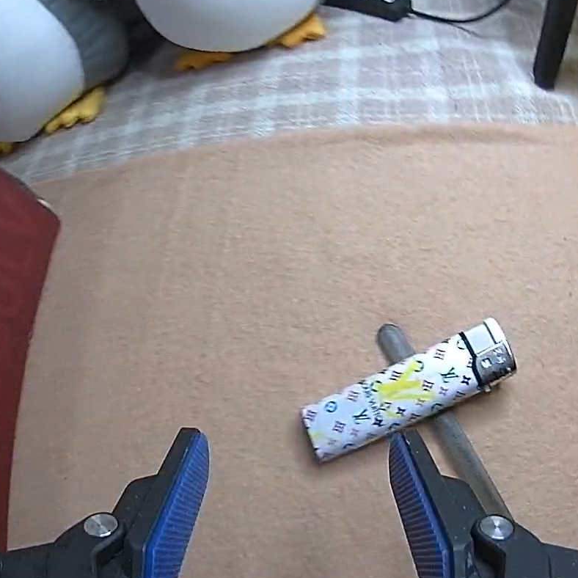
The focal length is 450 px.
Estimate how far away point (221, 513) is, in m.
0.176
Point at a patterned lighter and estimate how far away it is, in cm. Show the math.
Pixel: (472, 361)
Edge pixels: (309, 439), (508, 343)
Span in pixels = √((508 − 309)² + (439 − 343)²) = 221 px
Actual span ≈ 8.2 cm
Depth = focal length × actual span ÷ span in pixels = 450 × 8.2 ÷ 221 = 16.7 cm
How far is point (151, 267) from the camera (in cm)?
22.5
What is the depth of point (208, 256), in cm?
21.7
